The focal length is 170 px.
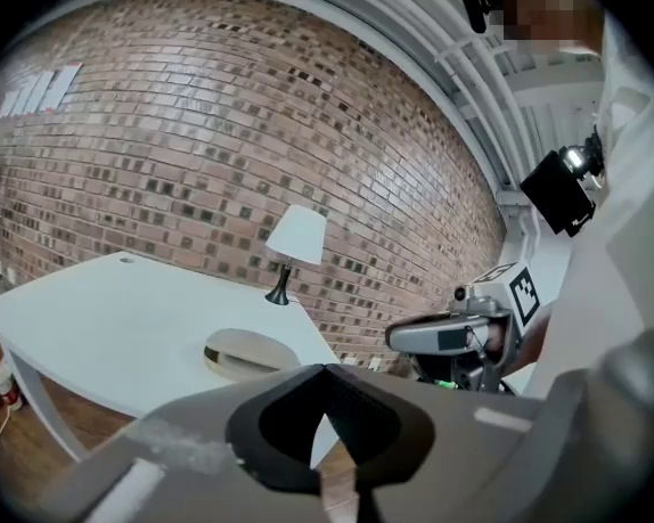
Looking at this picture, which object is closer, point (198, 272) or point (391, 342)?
point (391, 342)

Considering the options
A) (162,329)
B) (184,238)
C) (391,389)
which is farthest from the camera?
(184,238)

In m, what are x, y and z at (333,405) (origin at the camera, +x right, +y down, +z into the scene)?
(0.005, 0.087, 0.085)

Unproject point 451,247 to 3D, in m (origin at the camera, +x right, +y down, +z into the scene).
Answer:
(1.005, -0.122, 1.237)

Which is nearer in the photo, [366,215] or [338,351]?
[366,215]

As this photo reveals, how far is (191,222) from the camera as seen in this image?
0.549m

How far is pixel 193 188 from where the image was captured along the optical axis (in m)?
0.528

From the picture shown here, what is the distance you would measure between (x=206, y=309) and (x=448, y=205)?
1.548m

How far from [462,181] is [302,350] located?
5.609 feet

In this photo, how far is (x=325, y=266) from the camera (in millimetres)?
810

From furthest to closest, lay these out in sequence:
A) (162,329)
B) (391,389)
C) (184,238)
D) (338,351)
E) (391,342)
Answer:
1. (338,351)
2. (184,238)
3. (162,329)
4. (391,342)
5. (391,389)

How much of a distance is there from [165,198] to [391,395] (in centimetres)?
82.9

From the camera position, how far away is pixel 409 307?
1.127m

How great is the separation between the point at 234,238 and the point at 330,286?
49.4 centimetres

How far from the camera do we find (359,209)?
0.831 m

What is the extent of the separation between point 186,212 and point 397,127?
1.167m

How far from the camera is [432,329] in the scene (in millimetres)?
149

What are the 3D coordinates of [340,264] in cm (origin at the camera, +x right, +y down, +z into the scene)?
(6.4, 1.7, 84.2)

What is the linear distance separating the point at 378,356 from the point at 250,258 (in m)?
1.063

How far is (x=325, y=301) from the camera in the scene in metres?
0.844

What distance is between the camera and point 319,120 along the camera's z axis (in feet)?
2.210

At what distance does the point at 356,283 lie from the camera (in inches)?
35.46

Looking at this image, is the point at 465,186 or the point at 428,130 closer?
the point at 428,130
